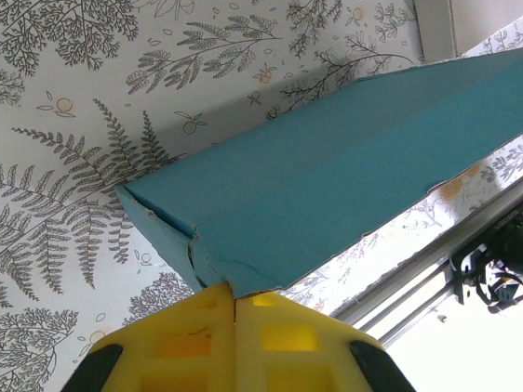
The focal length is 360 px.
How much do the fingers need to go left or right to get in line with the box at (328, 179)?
Maybe 2.9 cm right.
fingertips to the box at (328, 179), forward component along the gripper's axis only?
It's 3.1 cm.
